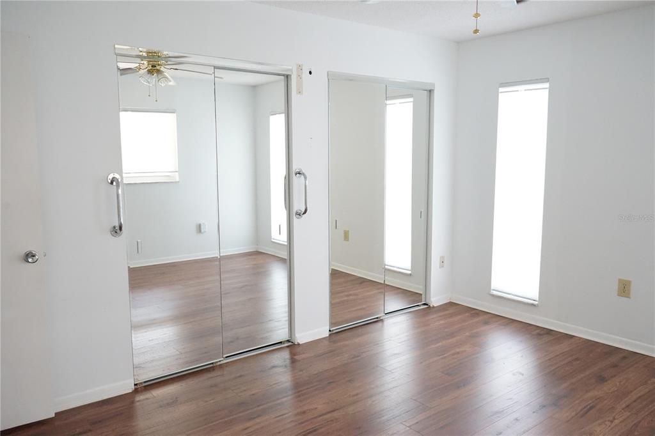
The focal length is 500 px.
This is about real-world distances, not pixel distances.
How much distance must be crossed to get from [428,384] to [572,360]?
1.11 m

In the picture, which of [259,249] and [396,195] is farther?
[396,195]

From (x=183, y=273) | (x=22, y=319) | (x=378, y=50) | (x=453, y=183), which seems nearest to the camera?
(x=22, y=319)

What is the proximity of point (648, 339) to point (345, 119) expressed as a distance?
2.68 meters

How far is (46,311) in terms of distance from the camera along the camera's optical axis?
8.70ft

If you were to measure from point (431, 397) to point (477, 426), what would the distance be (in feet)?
1.19

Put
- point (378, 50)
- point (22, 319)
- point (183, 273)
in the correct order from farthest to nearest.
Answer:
point (378, 50) → point (183, 273) → point (22, 319)

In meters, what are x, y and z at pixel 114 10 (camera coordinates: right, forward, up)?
(-1.17, 2.78, 1.15)

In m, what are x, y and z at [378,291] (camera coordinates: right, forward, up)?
(0.44, 4.31, -0.63)

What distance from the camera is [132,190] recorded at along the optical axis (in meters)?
2.95

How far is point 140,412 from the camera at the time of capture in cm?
275

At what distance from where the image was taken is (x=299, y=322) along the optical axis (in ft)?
12.3

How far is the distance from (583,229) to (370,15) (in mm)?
2252

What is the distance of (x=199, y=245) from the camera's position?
130 inches

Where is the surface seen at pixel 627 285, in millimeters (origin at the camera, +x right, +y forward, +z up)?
(2146, 3609, -483)

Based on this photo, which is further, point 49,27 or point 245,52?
point 245,52

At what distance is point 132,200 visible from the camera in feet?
9.71

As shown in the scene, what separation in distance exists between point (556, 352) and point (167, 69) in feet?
10.6

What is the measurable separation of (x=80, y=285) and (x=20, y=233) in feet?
1.42

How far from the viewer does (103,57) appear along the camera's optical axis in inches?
109

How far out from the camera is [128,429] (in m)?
2.58

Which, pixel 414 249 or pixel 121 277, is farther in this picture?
pixel 414 249

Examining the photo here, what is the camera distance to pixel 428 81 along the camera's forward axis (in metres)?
4.38
